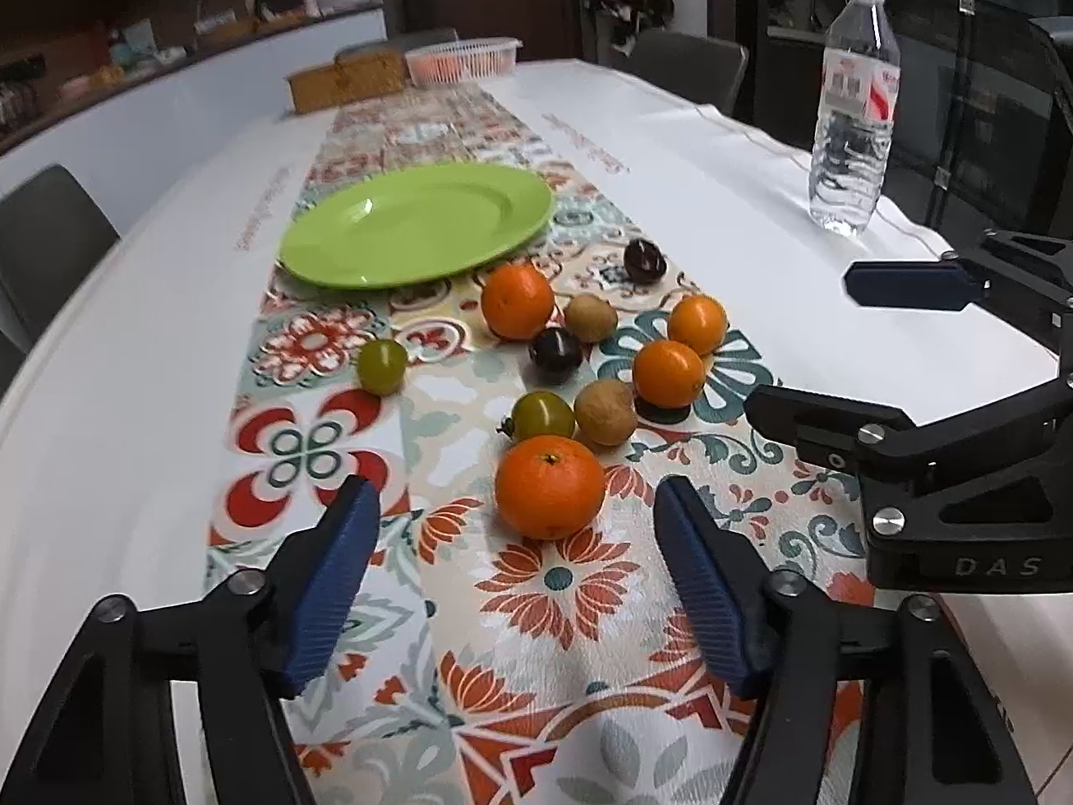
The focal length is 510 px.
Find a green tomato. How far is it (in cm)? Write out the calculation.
Pixel: (382, 360)
Edges: (371, 392), (389, 340)
Size in the image = √((389 - 371)² + (392 - 340)²) = 55 px
Physical size ≈ 2.8 cm
Depth = focal length × physical size / size in the image = 510 × 2.8 / 55 = 26.0 cm
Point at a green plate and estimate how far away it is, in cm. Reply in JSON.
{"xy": [423, 223], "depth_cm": 40.2}
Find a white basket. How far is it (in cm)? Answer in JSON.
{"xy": [469, 59], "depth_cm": 95.2}
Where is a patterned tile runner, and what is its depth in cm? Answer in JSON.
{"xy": [514, 698], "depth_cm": 13.8}
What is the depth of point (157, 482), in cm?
21.7
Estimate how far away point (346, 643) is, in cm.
15.6
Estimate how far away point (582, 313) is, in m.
0.261
